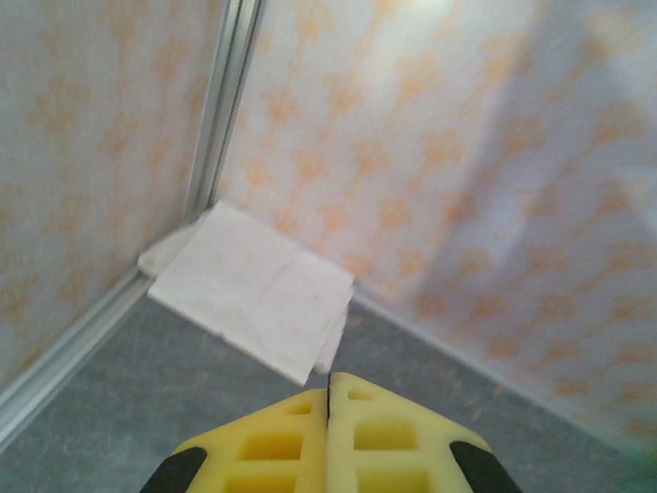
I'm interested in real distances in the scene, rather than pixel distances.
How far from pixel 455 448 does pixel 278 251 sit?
2.020 feet

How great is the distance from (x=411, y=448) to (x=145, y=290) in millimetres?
546

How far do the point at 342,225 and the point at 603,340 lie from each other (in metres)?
0.438

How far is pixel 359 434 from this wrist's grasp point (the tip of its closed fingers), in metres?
0.024

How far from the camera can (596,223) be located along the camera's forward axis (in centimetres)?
51.1

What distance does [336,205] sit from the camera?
630 mm

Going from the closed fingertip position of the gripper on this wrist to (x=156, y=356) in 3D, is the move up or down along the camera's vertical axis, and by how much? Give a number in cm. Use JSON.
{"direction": "down", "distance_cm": 10.1}

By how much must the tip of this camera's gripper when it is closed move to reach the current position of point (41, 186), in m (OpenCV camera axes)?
(-0.243, -0.087, 0.249)

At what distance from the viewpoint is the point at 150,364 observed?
48.9 cm

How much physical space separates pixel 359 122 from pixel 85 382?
1.497 ft

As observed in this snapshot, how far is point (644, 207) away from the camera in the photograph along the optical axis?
482 millimetres

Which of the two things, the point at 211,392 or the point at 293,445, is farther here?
the point at 211,392

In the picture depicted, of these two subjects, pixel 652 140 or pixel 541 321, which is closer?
pixel 652 140

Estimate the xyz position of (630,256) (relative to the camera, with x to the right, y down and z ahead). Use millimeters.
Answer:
(402, 11, 522)

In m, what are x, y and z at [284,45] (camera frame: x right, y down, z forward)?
(-0.049, -0.254, 0.506)

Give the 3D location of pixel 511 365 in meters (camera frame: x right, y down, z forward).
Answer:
(0.332, 0.207, 0.707)

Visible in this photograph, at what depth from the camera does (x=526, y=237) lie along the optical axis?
55.5 cm

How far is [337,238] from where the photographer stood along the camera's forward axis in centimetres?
66.7

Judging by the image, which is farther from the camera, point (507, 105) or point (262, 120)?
point (262, 120)

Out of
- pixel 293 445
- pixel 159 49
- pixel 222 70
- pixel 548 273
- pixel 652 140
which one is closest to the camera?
pixel 293 445

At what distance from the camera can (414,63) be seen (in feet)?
1.539

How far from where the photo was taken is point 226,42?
0.490 m

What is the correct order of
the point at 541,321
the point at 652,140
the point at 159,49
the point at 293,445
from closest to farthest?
1. the point at 293,445
2. the point at 159,49
3. the point at 652,140
4. the point at 541,321

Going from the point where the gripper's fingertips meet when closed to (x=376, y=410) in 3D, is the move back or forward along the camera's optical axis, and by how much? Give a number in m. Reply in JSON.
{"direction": "back", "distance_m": 0.019}

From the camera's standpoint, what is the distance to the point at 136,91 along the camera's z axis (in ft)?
1.290

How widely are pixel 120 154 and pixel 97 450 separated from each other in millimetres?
310

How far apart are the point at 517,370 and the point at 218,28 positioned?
0.706m
